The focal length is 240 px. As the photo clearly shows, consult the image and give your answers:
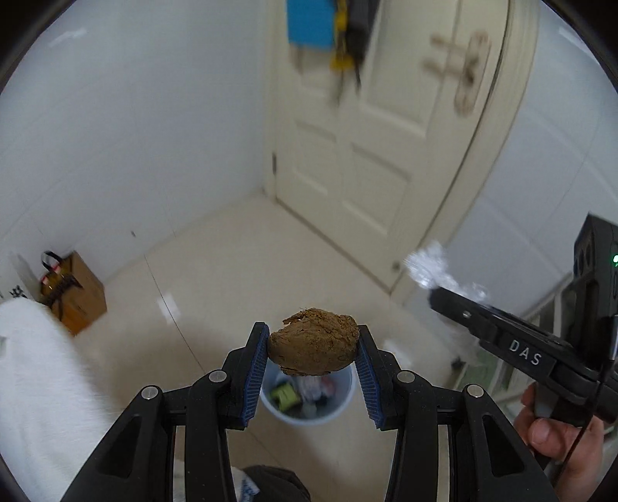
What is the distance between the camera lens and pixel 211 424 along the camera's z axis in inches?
1.94

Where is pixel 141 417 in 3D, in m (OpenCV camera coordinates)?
(-0.050, 0.047, 0.047)

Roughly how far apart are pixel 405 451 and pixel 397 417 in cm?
1.8

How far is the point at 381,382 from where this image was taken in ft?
0.237

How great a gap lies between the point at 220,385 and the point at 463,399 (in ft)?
0.261

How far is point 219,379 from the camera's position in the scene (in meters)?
0.069

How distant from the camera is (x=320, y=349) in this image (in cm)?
10.1

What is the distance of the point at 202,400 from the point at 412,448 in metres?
0.060

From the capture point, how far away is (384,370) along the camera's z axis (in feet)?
0.255

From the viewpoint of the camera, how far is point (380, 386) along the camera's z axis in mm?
71

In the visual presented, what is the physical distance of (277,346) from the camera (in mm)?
106

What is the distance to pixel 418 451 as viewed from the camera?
4.0cm

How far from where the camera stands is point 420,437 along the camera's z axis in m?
0.044

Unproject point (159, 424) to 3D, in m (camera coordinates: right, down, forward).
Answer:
(-0.044, 0.048, 0.048)

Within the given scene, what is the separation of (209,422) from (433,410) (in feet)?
0.204

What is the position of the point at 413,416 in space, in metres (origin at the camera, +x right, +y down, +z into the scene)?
(0.029, 0.043, 0.051)
